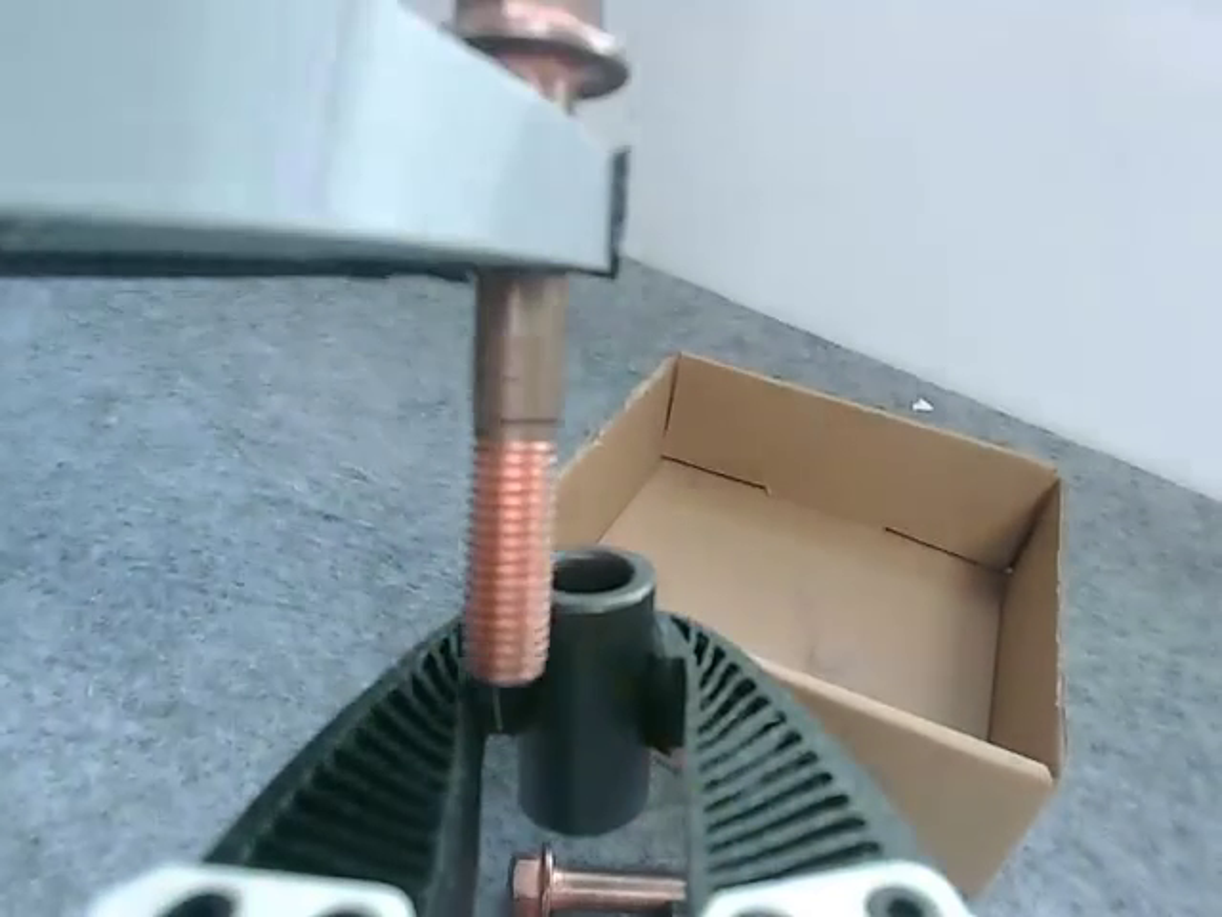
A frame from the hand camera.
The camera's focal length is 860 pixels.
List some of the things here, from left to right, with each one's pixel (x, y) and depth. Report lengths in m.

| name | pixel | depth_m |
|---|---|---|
| light gray metal part | [210, 128] | 0.050 |
| copper bolt | [560, 48] | 0.091 |
| cardboard box | [898, 575] | 0.334 |

